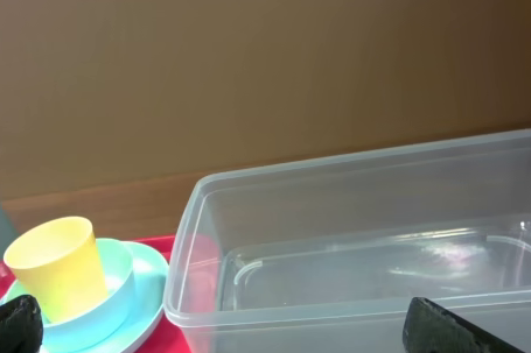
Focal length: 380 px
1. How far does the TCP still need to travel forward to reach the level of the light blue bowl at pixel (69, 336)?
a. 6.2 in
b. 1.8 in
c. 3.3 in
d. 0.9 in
a
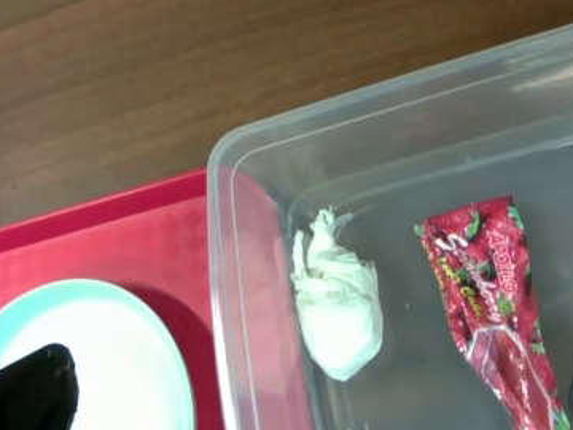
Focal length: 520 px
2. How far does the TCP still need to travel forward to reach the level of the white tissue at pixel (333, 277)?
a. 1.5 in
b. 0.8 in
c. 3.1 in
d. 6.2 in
d
